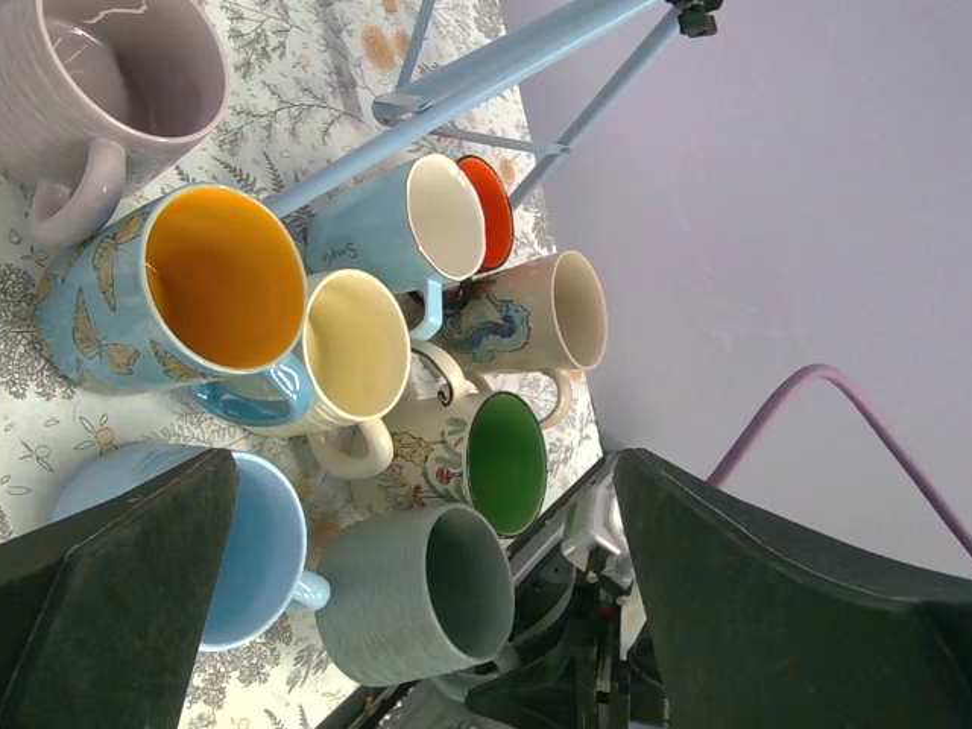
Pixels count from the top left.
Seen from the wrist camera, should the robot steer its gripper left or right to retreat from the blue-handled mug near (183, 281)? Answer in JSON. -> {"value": "right"}
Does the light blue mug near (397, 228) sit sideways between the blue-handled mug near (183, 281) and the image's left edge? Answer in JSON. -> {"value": "no"}
